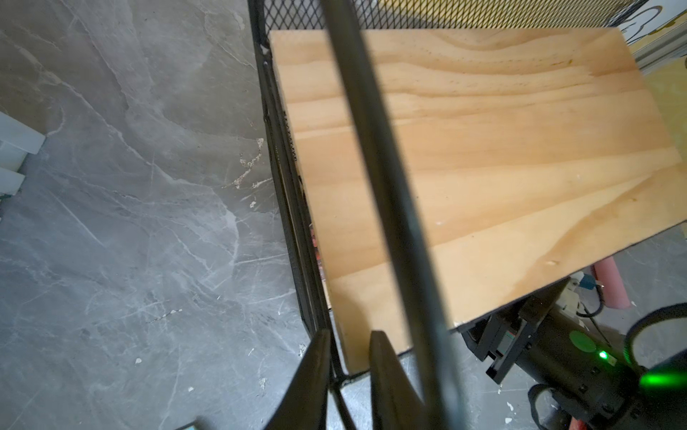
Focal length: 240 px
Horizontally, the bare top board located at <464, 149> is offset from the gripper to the right.
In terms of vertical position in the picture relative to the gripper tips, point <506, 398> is further down.
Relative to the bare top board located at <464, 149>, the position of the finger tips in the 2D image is lower.
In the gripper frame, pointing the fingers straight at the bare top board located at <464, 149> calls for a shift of 2.5 inches right and 2.3 inches up.
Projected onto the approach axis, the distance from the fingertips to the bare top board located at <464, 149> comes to 2.6 inches.
